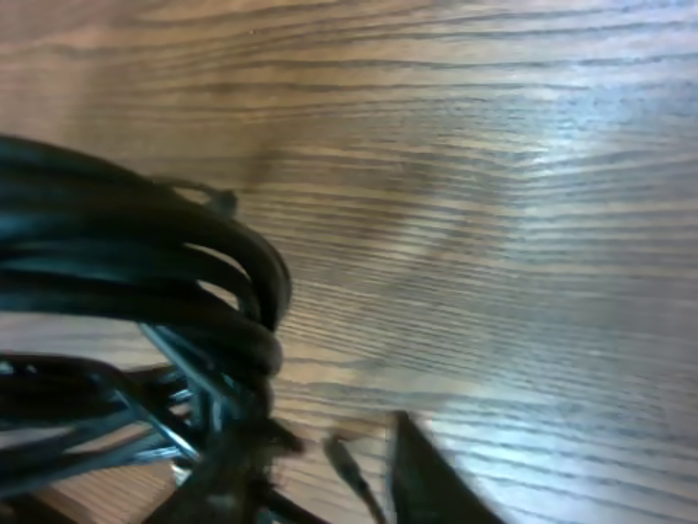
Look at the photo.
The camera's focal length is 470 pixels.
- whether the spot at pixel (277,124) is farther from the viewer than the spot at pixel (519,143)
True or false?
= True.
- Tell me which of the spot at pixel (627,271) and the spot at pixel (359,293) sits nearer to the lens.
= spot at pixel (627,271)
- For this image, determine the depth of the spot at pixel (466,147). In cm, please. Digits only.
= 17.5
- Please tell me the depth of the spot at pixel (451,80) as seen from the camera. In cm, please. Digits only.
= 17.2
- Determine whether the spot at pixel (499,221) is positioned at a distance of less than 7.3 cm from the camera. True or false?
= False.
